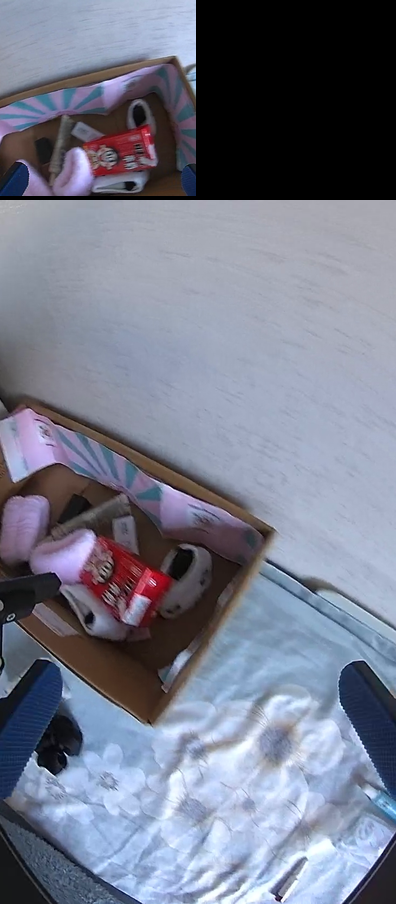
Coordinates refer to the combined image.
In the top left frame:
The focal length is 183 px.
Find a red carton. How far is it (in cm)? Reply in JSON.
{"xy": [120, 150], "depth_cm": 24.2}
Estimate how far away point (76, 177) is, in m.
0.245
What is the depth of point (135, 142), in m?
0.234
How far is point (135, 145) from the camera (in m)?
0.234
